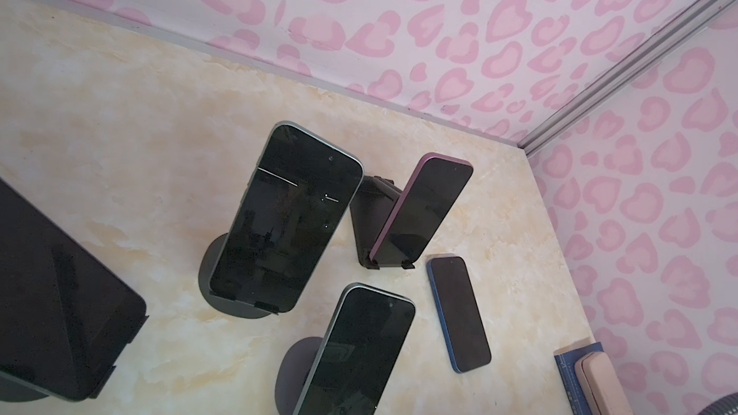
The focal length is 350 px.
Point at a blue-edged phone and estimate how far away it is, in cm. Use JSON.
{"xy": [458, 312], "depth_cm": 48.6}
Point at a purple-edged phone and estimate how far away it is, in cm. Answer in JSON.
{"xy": [440, 176], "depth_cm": 36.7}
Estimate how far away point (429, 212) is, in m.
0.400
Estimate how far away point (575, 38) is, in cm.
59.8
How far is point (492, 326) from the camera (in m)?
0.527
